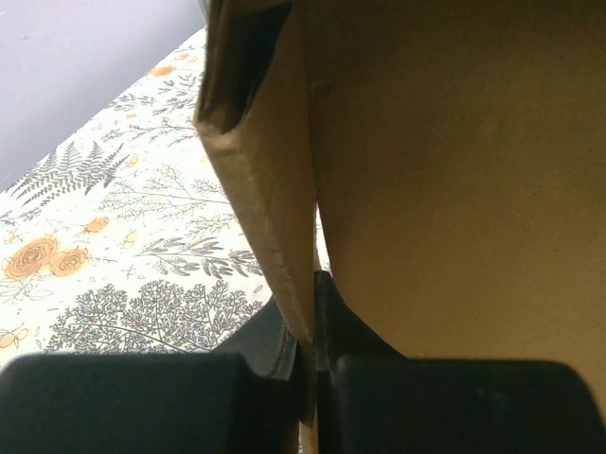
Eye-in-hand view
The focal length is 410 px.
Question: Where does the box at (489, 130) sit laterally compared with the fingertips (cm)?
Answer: right 5

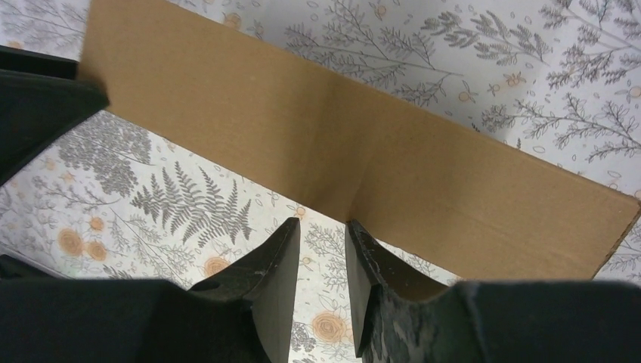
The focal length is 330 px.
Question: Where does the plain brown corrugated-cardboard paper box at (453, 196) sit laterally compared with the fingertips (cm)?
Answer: right 6

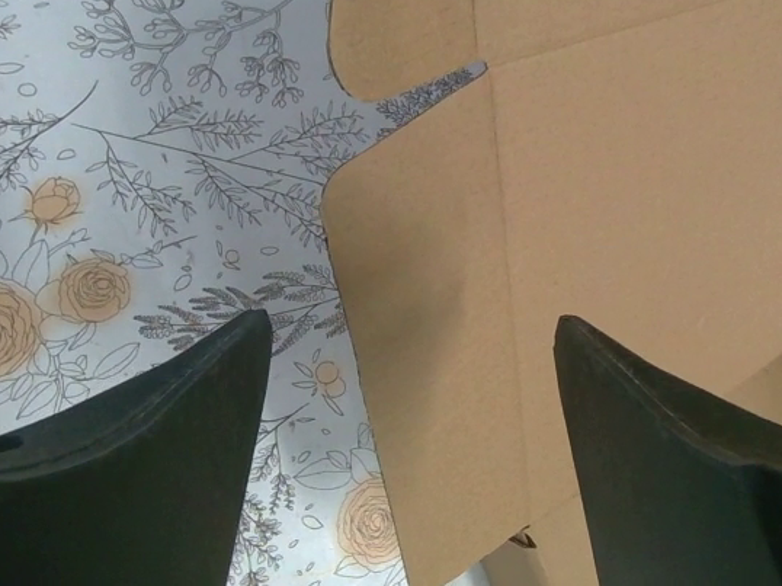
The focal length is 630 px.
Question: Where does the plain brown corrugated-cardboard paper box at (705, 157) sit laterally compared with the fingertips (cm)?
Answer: right 10

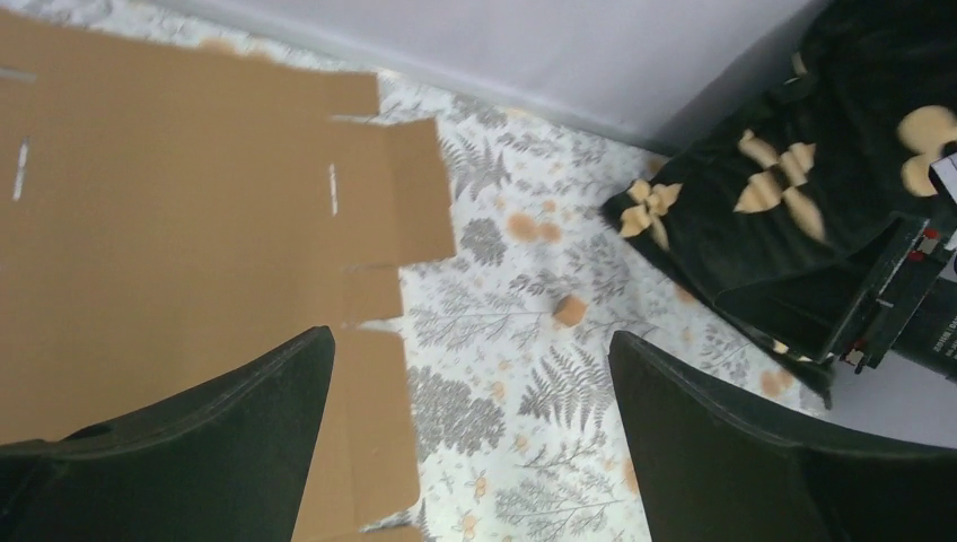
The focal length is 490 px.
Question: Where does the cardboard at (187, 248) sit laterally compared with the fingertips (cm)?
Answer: left 26

